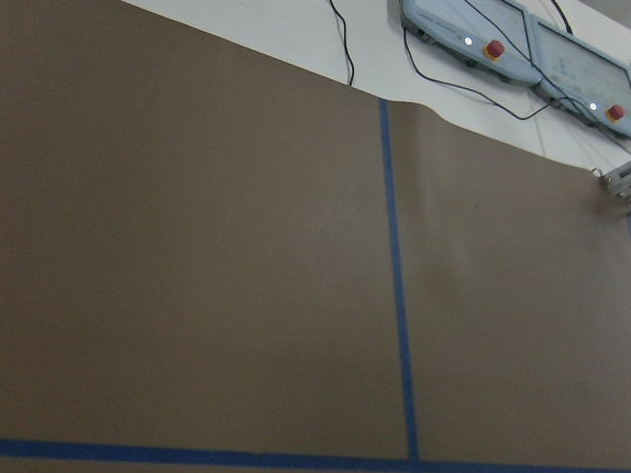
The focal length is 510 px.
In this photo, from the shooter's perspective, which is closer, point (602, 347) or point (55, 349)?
point (55, 349)

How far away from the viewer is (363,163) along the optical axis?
0.530m

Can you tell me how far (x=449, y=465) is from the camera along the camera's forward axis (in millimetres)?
422

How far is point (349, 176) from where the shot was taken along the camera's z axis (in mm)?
512

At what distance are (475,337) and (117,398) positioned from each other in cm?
32.9

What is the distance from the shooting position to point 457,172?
23.29 inches

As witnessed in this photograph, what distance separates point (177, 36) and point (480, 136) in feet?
1.232

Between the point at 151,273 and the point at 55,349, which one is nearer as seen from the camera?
the point at 55,349

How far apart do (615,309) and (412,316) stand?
1.003 ft

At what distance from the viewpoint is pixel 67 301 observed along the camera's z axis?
1.134 feet

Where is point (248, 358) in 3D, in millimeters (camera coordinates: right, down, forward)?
(-50, 92, 386)

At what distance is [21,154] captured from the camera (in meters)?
0.375

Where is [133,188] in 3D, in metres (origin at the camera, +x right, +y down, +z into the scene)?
(-0.143, -0.038, 0.403)

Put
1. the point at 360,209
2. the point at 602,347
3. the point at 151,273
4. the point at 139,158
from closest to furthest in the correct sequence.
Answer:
the point at 151,273 < the point at 139,158 < the point at 360,209 < the point at 602,347

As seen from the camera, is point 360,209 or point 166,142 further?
point 360,209

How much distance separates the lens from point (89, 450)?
31.4 centimetres

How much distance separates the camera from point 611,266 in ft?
2.129

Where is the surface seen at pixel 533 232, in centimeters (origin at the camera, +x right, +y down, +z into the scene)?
(25.8, -0.5, 60.7)

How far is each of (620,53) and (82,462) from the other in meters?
1.404

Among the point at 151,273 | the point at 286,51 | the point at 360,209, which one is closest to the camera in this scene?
the point at 151,273

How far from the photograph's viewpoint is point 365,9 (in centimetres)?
83.7

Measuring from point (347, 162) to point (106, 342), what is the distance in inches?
11.35

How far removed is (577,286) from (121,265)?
50.6cm
